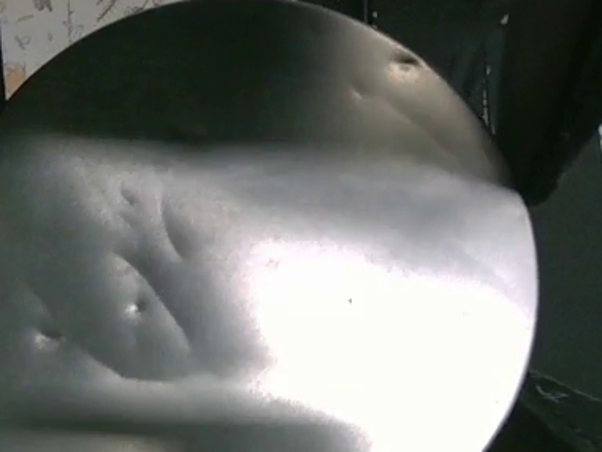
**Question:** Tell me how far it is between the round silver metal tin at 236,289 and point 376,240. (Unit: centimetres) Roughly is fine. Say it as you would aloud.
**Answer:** two centimetres

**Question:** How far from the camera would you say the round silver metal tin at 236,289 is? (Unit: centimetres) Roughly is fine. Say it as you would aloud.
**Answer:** nine centimetres

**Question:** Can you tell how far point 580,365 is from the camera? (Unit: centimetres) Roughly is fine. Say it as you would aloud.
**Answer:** thirty-three centimetres

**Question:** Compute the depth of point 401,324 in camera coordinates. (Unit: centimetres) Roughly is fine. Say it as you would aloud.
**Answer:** nine centimetres

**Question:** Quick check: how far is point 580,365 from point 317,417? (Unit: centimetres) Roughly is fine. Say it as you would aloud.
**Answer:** twenty-eight centimetres

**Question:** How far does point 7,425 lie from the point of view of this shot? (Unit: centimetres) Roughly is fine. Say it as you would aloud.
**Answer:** eight centimetres

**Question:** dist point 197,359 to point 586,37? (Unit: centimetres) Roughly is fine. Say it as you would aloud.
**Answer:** six centimetres

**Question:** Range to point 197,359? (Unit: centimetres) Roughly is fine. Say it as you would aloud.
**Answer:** nine centimetres

